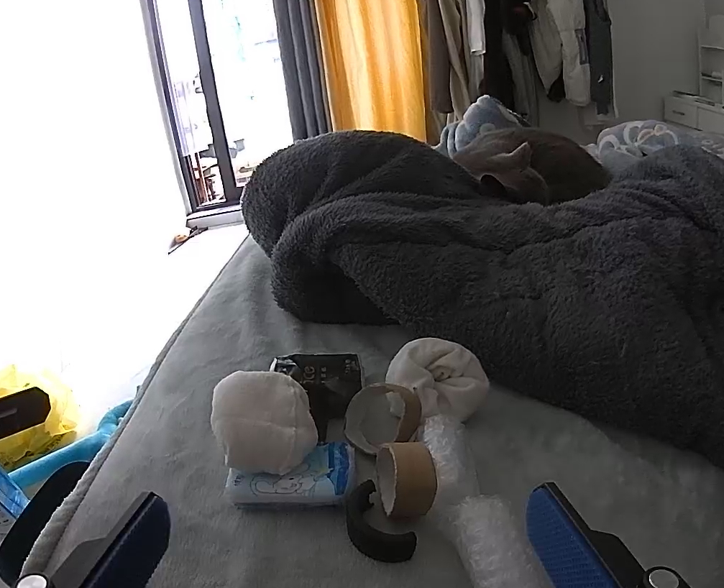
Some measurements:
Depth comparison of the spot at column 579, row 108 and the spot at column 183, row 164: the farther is the spot at column 183, row 164.
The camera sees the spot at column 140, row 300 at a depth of 162 centimetres.
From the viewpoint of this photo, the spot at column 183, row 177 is 231 centimetres away.
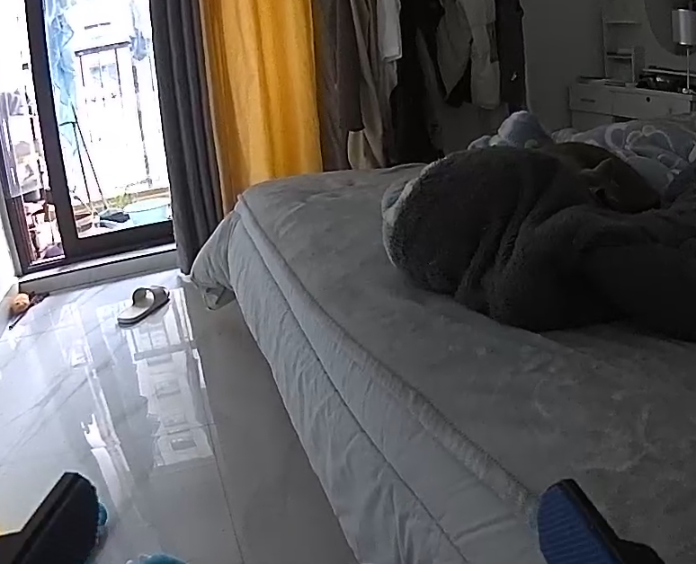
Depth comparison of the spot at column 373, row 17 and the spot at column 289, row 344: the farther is the spot at column 373, row 17.
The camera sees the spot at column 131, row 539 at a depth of 83 centimetres.
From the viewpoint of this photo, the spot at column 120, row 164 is 225 centimetres away.
